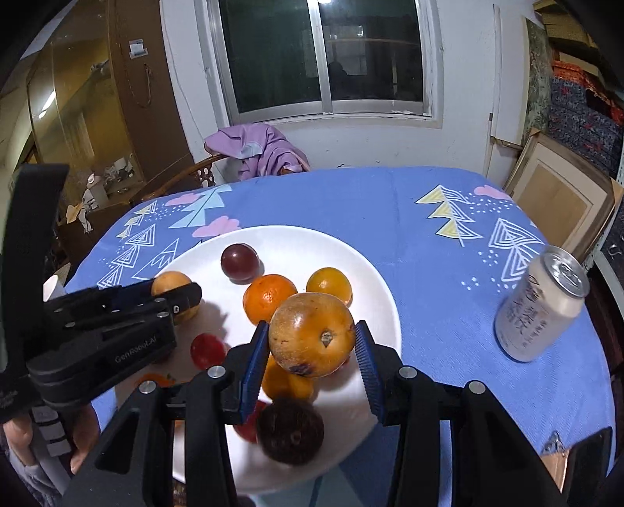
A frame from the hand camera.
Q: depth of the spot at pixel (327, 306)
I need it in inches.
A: 4.6 inches or so.
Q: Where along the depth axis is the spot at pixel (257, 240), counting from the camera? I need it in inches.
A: 10.4 inches or so.
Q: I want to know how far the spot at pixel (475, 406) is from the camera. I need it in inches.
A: I'd estimate 2.1 inches.
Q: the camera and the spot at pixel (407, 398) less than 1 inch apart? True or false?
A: false
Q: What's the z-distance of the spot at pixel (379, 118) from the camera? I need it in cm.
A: Around 98.2 centimeters.
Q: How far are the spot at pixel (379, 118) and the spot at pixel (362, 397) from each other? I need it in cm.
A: Straight line: 120.1 centimeters.
